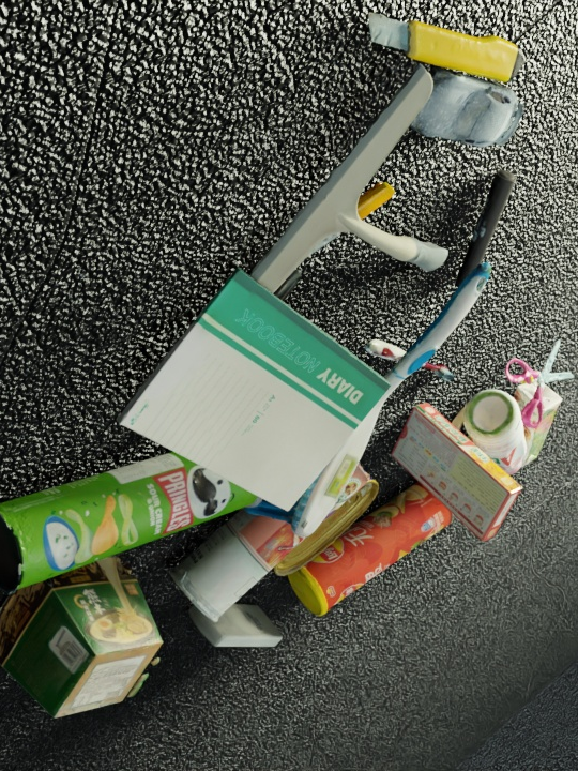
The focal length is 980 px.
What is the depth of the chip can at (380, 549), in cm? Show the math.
Edge pixels: (298, 598), (437, 499)
Actual size parallel to the image plane ≈ 21.3 cm
Size in the image = sqrt((437 - 298)^2 + (598 - 499)^2) = 171 px
Distance = focal length * actual size / size in the image = 980 * 21.3 / 171 = 122.1 cm
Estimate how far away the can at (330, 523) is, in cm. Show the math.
Edge pixels: (367, 474), (281, 576)
Actual size parallel to the image plane ≈ 14.8 cm
Size in the image = sqrt((367 - 281)^2 + (576 - 474)^2) = 133 px
Distance = focal length * actual size / size in the image = 980 * 14.8 / 133 = 109.1 cm
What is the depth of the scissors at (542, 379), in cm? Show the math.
Edge pixels: (511, 359), (538, 426)
Actual size parallel to the image plane ≈ 9.3 cm
Size in the image = sqrt((538 - 511)^2 + (426 - 359)^2) = 72 px
Distance = focal length * actual size / size in the image = 980 * 9.3 / 72 = 126.6 cm
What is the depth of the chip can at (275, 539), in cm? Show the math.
Edge pixels: (185, 596), (367, 473)
Actual size parallel to the image plane ≈ 22.6 cm
Size in the image = sqrt((367 - 185)^2 + (596 - 473)^2) = 220 px
Distance = focal length * actual size / size in the image = 980 * 22.6 / 220 = 100.7 cm
